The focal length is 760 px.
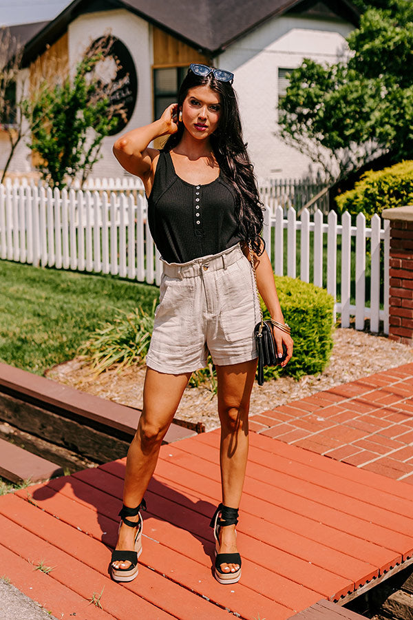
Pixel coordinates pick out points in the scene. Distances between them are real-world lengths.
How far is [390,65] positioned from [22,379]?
12.7 metres

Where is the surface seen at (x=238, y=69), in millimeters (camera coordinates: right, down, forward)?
(767, -5764, 18219)

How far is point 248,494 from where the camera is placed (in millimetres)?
4004

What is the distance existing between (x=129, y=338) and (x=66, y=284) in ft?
11.9

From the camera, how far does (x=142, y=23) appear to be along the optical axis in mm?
19391

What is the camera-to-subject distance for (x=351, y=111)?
48.9 ft

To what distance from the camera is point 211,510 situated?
382cm

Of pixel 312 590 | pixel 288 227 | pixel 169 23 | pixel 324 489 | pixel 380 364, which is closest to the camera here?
pixel 312 590

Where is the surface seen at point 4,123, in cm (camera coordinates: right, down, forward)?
(-660, -608, 2483)

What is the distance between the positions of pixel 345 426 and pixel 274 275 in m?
2.60

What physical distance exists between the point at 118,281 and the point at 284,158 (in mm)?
10279

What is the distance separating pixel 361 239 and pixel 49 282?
4.68 meters

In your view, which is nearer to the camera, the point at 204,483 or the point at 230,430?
the point at 230,430

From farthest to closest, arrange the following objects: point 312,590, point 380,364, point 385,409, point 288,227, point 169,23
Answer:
point 169,23, point 288,227, point 380,364, point 385,409, point 312,590

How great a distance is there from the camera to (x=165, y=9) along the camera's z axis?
62.8 ft

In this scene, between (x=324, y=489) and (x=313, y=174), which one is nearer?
(x=324, y=489)

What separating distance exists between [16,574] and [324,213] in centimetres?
1515

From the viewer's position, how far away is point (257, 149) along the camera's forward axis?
61.6ft

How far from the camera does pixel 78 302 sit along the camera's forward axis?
8.97 m

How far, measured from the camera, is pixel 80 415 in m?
5.29

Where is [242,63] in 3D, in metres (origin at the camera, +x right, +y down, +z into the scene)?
(0.87, -5.93, 18.28)

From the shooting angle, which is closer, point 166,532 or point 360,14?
point 166,532

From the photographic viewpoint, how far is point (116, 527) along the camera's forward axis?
3641 millimetres
